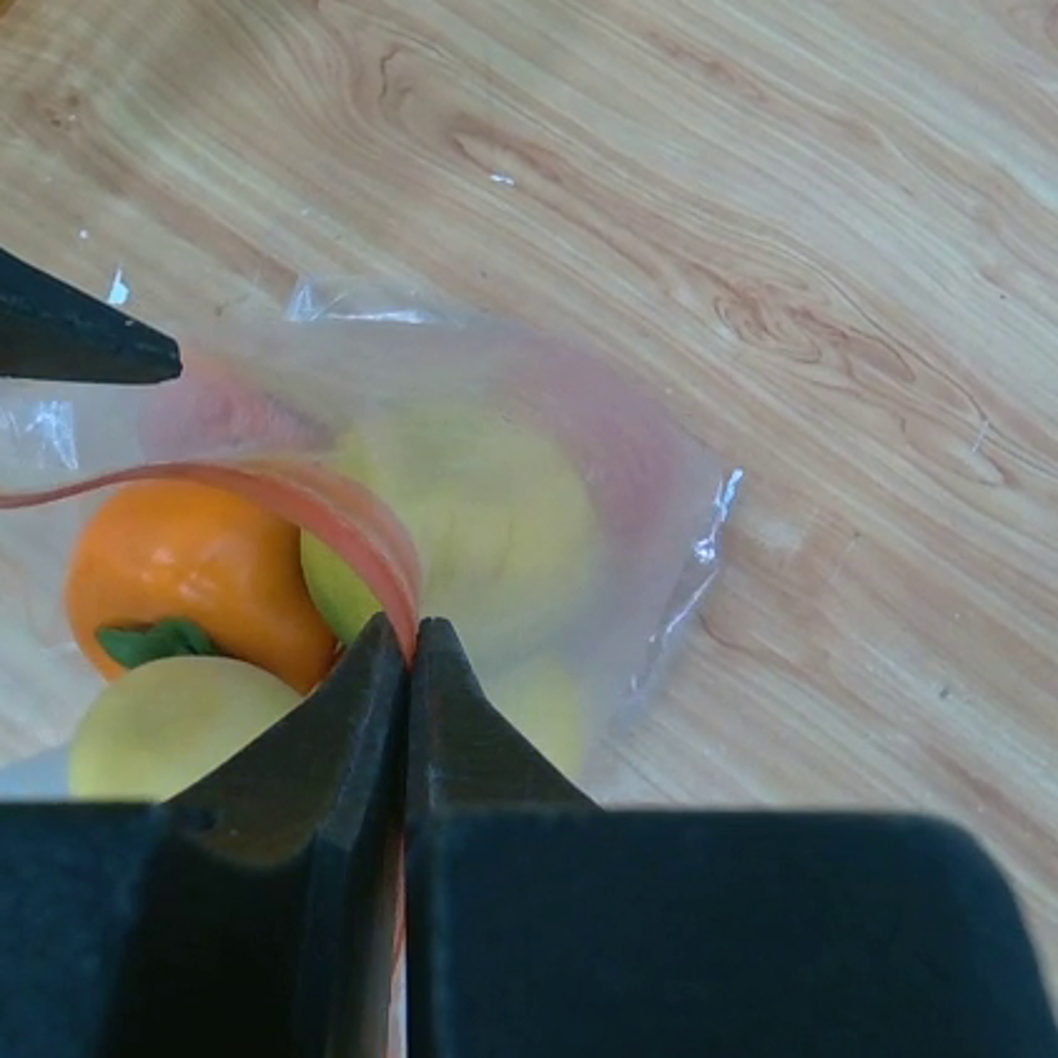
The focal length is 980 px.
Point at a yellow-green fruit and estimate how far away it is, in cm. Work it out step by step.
Position in the image: (179, 715)
Edge pixels: (71, 791), (249, 664)
Size in the image = √((249 - 71)² + (791 - 664)²) = 219 px
Actual size ≈ 5.1 cm
Depth = focal length · actual size / size in the image = 980 · 5.1 / 219 = 22.8 cm
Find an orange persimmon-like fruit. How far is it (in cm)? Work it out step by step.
Position in the image: (174, 547)
Edge pixels: (69, 575), (307, 590)
Size in the image = √((307 - 69)² + (590 - 575)²) = 238 px
Actual size ≈ 6.6 cm
Depth = focal length · actual size / size in the image = 980 · 6.6 / 238 = 27.2 cm
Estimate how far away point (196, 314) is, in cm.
38.4
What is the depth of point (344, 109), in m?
0.40
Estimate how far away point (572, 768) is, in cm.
35.7
